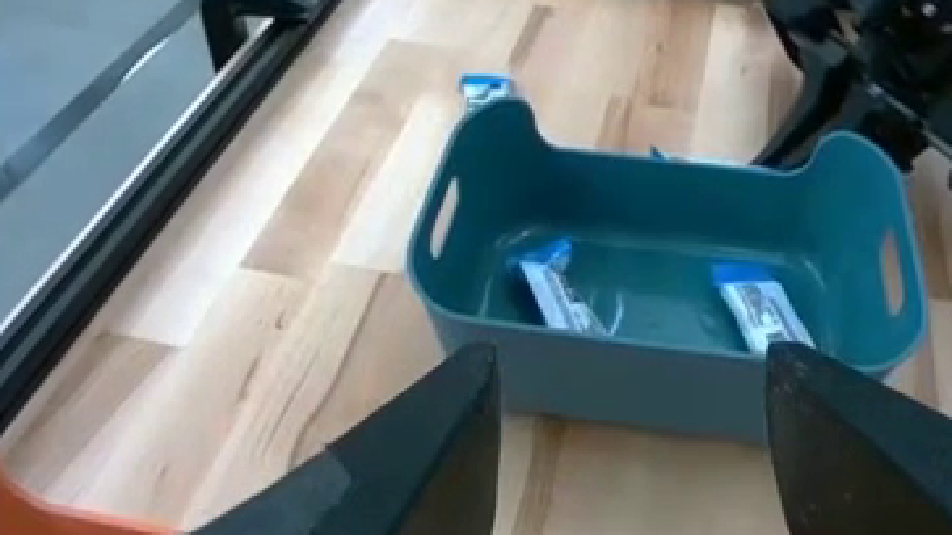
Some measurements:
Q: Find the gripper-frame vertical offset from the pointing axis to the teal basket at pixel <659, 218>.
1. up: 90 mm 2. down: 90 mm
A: 2
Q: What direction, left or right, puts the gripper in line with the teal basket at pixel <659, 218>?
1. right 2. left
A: 1
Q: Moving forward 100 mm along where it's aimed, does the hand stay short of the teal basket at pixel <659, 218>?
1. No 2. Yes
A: 2
